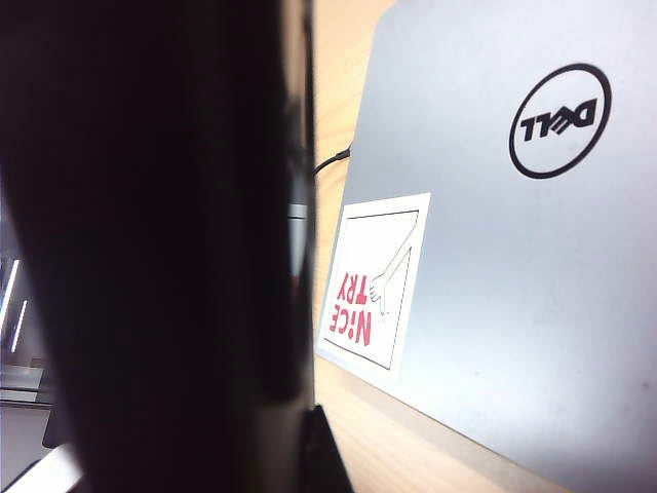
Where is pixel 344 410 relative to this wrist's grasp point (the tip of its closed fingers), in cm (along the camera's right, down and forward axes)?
(1.5, 6.4, 19.0)

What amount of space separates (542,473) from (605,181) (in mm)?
89

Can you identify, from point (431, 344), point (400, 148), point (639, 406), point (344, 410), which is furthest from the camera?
point (344, 410)

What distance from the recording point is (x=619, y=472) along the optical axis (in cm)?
11.9

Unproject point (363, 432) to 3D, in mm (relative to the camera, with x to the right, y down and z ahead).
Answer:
(17, 105, 262)

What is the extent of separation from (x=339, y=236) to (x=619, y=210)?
0.181 meters

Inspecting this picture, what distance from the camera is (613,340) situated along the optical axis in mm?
128

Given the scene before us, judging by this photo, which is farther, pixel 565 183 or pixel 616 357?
pixel 565 183

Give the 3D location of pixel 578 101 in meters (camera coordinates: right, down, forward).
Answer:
(0.080, -0.047, 0.154)

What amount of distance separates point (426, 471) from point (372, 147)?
0.582 ft

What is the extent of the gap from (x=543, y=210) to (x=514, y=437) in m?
0.075

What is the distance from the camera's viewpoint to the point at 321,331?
29.0 cm

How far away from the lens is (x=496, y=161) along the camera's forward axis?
7.21 inches

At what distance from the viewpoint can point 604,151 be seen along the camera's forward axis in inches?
5.60

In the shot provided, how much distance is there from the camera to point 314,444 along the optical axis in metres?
0.085

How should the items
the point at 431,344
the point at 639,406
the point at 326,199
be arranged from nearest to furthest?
the point at 639,406 → the point at 431,344 → the point at 326,199

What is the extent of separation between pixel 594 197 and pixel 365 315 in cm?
13.2

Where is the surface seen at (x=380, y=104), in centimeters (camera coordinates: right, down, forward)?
(2.8, -8.6, 28.5)

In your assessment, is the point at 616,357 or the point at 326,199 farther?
the point at 326,199

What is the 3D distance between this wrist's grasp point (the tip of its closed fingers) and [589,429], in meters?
0.087

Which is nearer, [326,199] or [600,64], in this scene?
[600,64]

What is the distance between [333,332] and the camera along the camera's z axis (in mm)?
277

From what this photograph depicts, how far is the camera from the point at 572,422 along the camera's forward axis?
133 millimetres

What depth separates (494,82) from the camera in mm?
194

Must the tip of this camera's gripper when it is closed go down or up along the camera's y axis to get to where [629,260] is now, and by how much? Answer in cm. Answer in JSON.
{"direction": "up", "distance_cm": 3.3}

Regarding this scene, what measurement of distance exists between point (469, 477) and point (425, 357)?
0.049m
